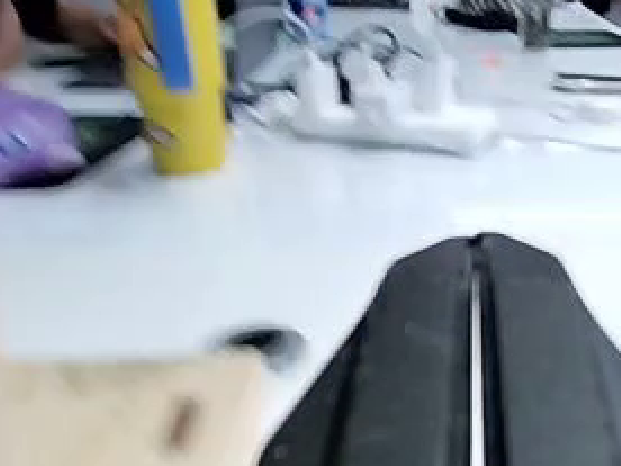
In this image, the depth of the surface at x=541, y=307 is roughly seven centimetres.
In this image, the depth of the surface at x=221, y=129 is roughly seventy centimetres.
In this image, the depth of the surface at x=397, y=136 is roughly seventy-two centimetres.
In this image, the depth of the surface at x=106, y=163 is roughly seventy-three centimetres.
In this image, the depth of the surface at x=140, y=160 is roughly seventy-three centimetres.
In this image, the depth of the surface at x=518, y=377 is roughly six centimetres.
